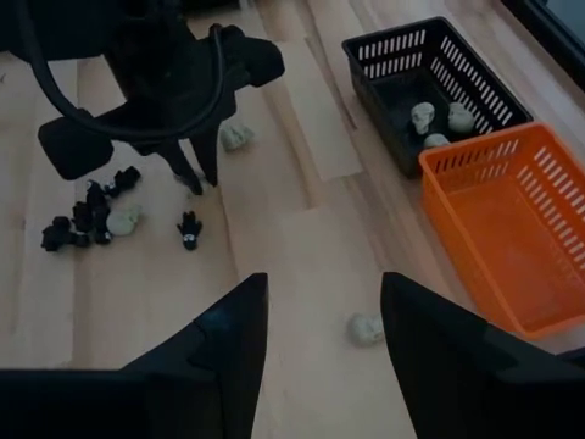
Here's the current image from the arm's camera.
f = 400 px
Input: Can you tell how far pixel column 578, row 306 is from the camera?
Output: roughly 30.5 centimeters
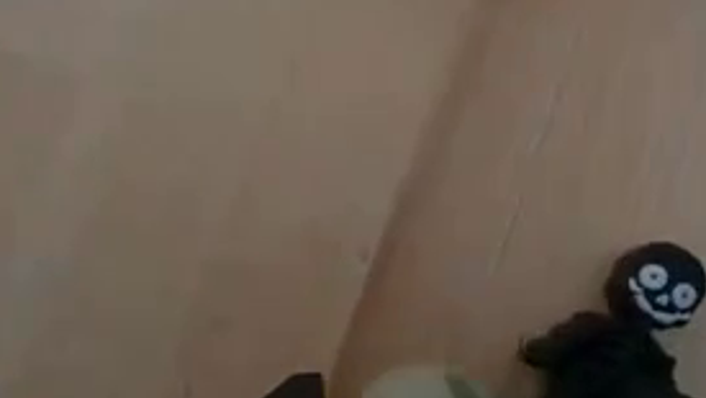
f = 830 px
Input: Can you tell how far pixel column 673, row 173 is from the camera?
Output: roughly 12.1 centimeters
